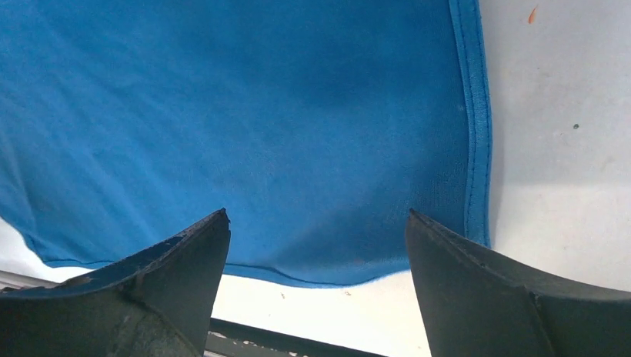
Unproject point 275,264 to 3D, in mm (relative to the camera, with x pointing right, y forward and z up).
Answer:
(-29, 239, -62)

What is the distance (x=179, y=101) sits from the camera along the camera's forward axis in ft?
0.60

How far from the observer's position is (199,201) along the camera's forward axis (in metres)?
0.23

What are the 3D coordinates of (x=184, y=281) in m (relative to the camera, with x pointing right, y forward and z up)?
(-0.040, 0.100, -0.031)

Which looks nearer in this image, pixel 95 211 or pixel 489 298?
pixel 489 298

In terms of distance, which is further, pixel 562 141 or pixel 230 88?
pixel 230 88

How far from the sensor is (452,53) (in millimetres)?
121

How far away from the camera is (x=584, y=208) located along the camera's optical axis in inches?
5.32

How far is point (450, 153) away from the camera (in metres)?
0.14

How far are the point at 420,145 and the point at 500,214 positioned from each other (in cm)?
5.0

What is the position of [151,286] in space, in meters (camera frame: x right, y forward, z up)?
(-0.040, 0.081, -0.026)

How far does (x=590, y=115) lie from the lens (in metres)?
0.12

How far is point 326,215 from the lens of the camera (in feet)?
0.63

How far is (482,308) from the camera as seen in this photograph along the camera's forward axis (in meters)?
0.08

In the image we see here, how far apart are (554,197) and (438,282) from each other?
72 mm

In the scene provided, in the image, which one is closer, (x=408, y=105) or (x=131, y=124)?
(x=408, y=105)

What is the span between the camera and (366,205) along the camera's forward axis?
17.7cm

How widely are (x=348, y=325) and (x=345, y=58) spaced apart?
0.644ft

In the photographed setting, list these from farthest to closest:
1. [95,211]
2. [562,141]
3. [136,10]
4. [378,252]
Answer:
[95,211]
[378,252]
[136,10]
[562,141]

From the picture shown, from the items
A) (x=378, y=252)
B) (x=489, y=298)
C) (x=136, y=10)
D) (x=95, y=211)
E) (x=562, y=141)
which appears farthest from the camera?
(x=95, y=211)

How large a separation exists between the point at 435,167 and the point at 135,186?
21.3cm

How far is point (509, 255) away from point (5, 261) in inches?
25.28

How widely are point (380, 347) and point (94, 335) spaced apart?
23.4cm
